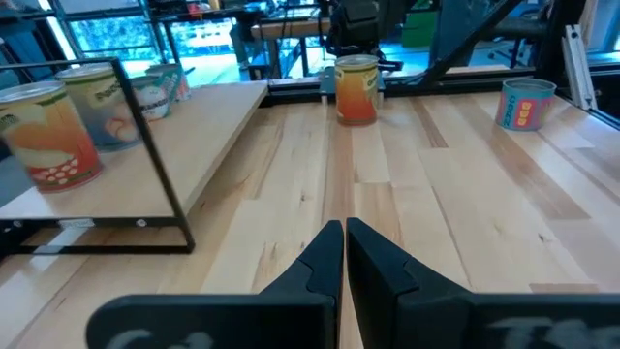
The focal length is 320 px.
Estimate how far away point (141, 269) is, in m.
0.292
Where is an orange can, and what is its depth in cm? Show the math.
Pixel: (356, 69)
Opposite edges: (356, 55), (356, 124)
Apparent span = 124 - 55 = 69 px
True span ≈ 10.6 cm
Distance = focal length * true span / apparent span = 320 * 10.6 / 69 = 49.2 cm
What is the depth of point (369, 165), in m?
0.412
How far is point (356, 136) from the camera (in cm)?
48.5
